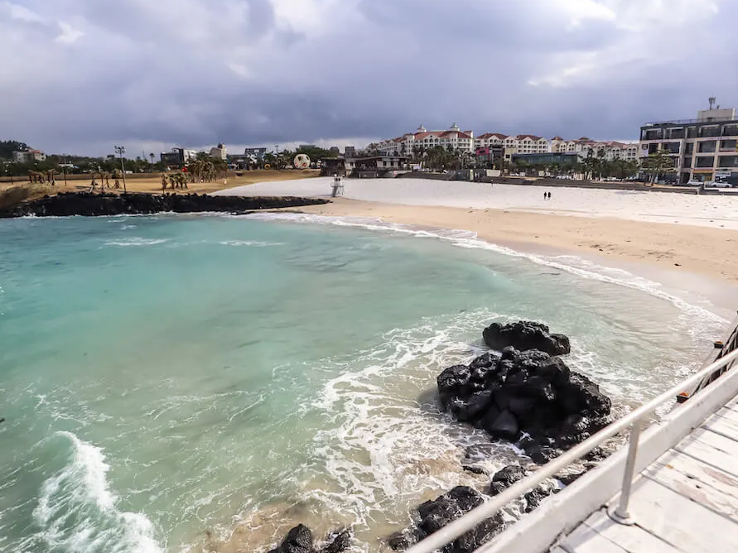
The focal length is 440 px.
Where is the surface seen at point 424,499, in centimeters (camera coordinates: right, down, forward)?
(91, 365, 715)

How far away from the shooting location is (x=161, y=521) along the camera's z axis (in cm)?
710

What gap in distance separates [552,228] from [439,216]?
47.9ft

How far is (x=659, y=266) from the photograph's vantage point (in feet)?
70.7

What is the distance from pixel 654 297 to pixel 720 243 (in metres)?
12.6

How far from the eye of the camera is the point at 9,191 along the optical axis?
7487cm

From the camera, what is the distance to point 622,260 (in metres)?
23.5

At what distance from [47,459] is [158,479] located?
2.54 metres

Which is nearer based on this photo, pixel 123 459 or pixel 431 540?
pixel 431 540

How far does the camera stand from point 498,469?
304 inches

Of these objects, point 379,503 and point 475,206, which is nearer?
point 379,503

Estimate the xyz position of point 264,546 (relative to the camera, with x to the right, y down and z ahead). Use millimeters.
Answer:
(-1523, 3960, 6441)

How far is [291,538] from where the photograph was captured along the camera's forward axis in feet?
20.5

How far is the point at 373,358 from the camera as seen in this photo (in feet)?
41.3

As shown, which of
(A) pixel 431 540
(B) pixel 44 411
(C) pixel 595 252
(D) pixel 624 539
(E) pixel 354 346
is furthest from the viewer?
(C) pixel 595 252

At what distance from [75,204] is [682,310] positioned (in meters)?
84.0

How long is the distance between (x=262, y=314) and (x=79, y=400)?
280 inches

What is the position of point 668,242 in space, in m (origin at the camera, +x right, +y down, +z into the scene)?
(18.38, -2.05, 26.55)

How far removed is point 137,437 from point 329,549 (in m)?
5.24

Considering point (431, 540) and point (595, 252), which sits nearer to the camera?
point (431, 540)

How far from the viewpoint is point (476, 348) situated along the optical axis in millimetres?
12812

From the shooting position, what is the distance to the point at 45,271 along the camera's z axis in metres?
27.9

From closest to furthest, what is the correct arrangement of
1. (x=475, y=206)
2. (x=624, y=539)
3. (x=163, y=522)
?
(x=624, y=539), (x=163, y=522), (x=475, y=206)
